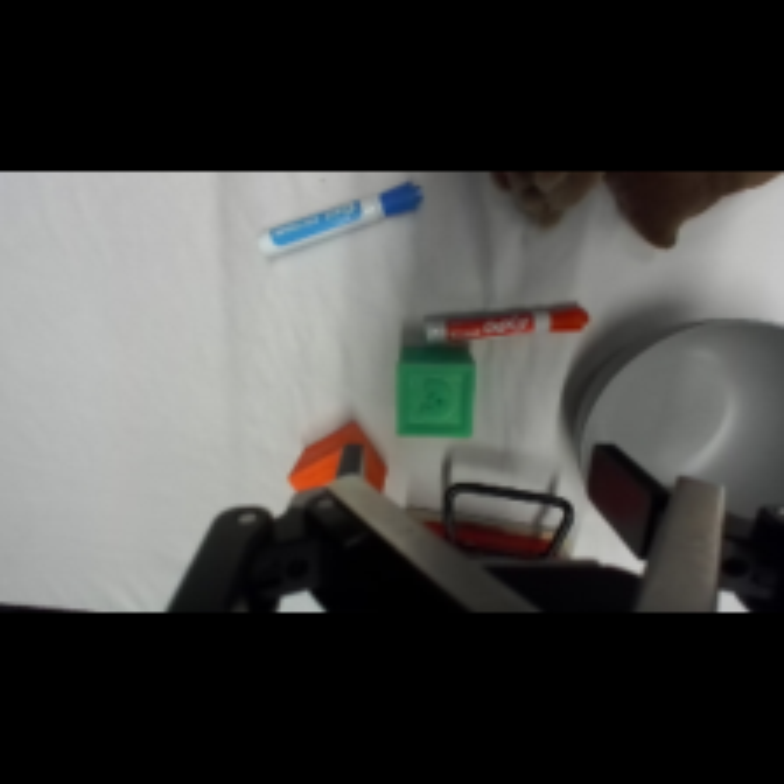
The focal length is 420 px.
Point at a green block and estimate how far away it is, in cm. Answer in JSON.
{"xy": [435, 386], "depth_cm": 30.7}
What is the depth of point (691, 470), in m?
0.36
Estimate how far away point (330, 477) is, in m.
0.33
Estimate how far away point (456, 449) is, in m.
0.37
